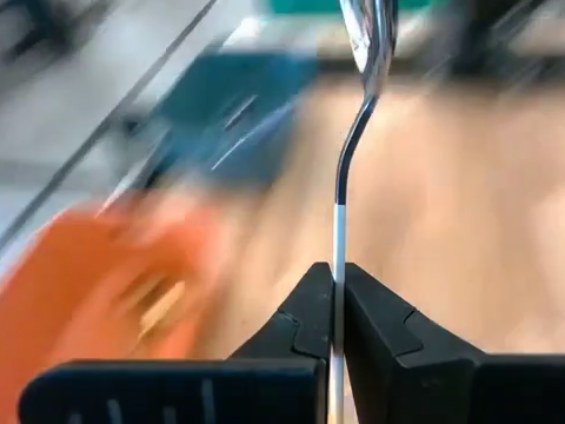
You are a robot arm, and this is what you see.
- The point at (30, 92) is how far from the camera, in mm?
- 2615 mm.
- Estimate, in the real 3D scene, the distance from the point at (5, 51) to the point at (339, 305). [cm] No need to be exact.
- 398 cm.
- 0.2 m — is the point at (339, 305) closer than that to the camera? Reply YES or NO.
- YES.
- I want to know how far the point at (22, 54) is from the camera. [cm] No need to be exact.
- 309 cm.
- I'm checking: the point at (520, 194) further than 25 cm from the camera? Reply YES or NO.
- YES.
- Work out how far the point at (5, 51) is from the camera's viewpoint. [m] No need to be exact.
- 3.13 m.
